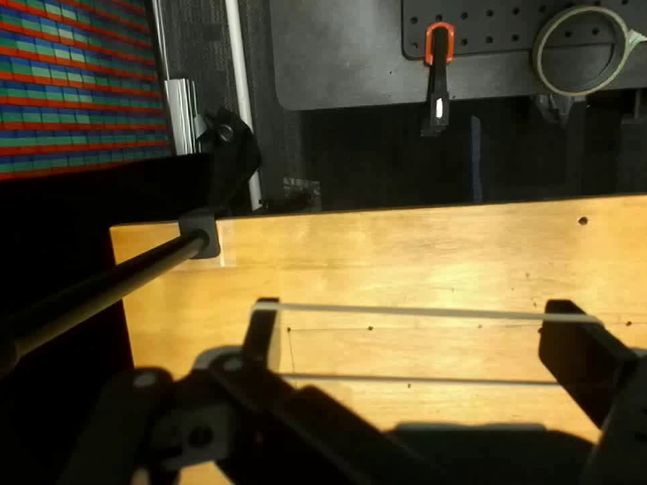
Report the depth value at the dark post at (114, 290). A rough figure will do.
Approximately 451mm.
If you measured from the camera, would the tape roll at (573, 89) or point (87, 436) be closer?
The nearer one is point (87, 436).
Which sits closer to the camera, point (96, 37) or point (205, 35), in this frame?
Point (96, 37) is nearer the lens.
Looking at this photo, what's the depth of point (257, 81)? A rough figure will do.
Looks like 1359mm.
